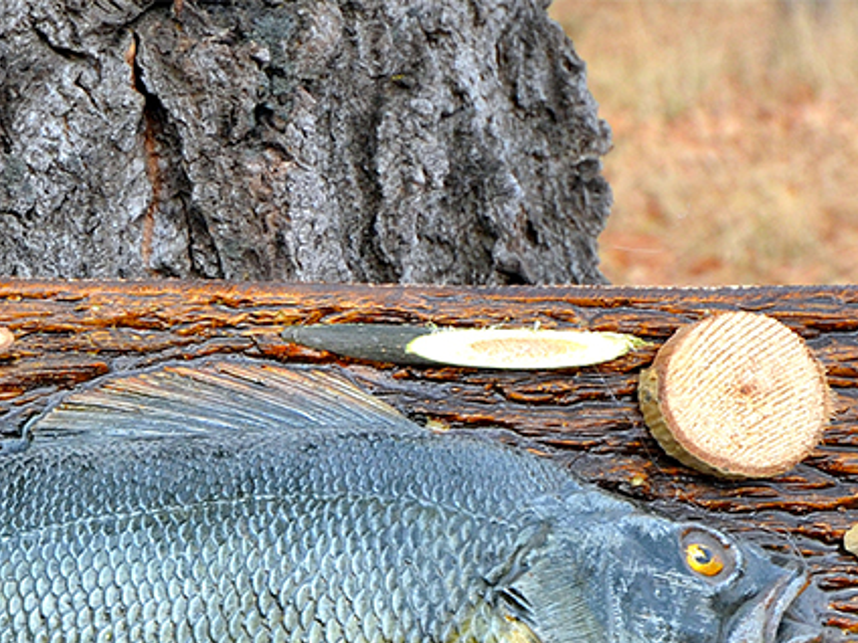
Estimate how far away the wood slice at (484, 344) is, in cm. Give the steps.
Edges: (283, 337), (641, 346)
True span ~ 11.9 cm
Span in the image = sqrt((641 - 283)**2 + (346 - 337)**2) = 358 px
Focal length ~ 3350 px
Depth = focal length * true span / span in the image = 3350 * 11.9 / 358 = 111.4 cm
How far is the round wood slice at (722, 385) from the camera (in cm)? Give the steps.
Edges: (639, 397), (831, 398)
True span ~ 6.3 cm
Span in the image = sqrt((831 - 639)**2 + (398 - 397)**2) = 192 px
Depth = focal length * true span / span in the image = 3350 * 6.3 / 192 = 109.9 cm
